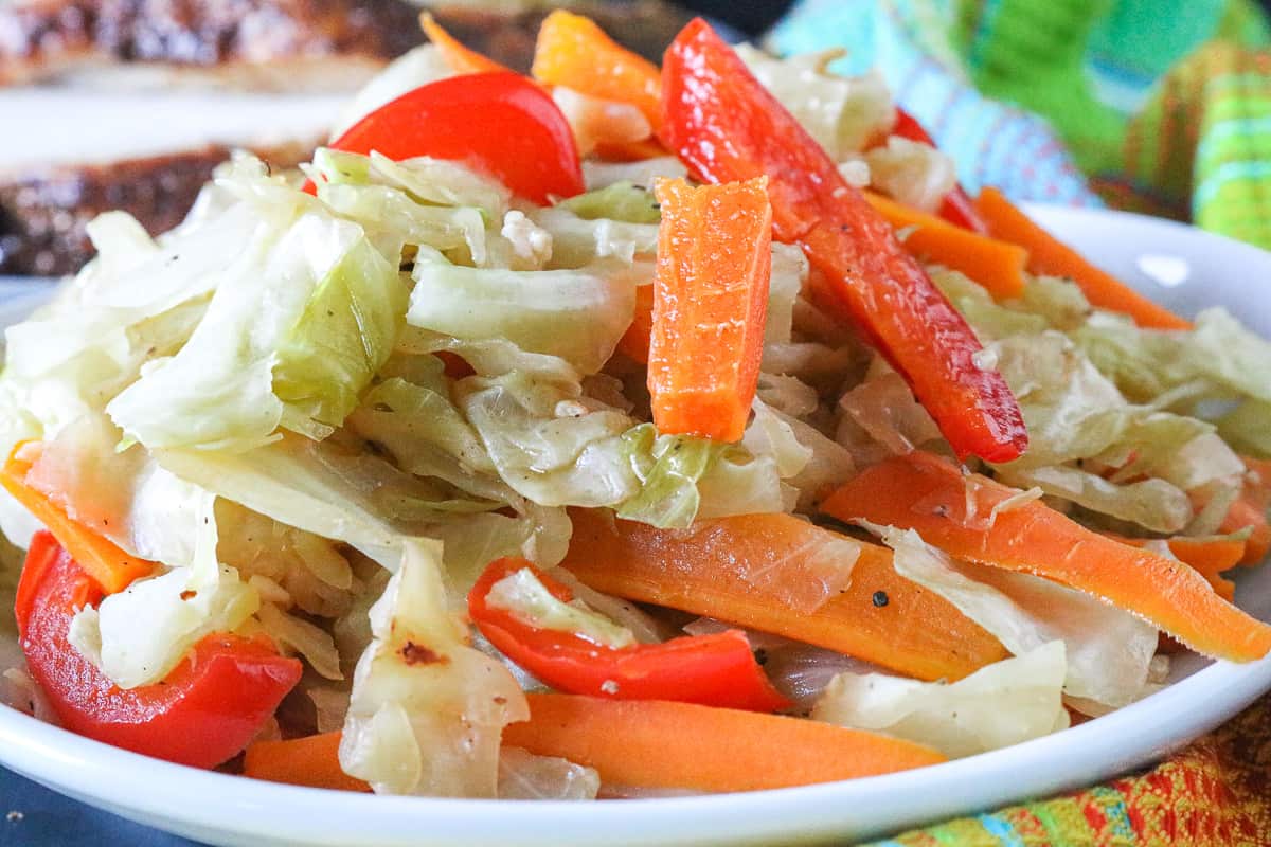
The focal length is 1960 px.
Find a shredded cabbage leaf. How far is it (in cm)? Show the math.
Location: (1037, 618)
Endpoints: (872, 527), (1146, 674)
Apparent size = √((1146 - 872)² + (674 - 527)²) = 311 px
True size ≈ 4.1 cm
Distance = focal length × true size / apparent size = 1960 × 4.1 / 311 = 25.8 cm
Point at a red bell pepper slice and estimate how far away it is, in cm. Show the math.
Location: (835, 240)
Endpoints: (672, 46), (1018, 453)
Apparent size = √((1018 - 672)² + (453 - 46)²) = 534 px
True size ≈ 7.9 cm
Distance = focal length × true size / apparent size = 1960 × 7.9 / 534 = 29.0 cm
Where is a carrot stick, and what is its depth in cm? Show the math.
Location: (644, 750)
Endpoints: (248, 750), (940, 755)
Apparent size = √((940 - 248)² + (755 - 750)²) = 692 px
True size ≈ 8.5 cm
Distance = focal length × true size / apparent size = 1960 × 8.5 / 692 = 24.1 cm
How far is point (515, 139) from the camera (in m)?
0.296
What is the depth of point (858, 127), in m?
0.338
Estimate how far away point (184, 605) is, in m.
0.254
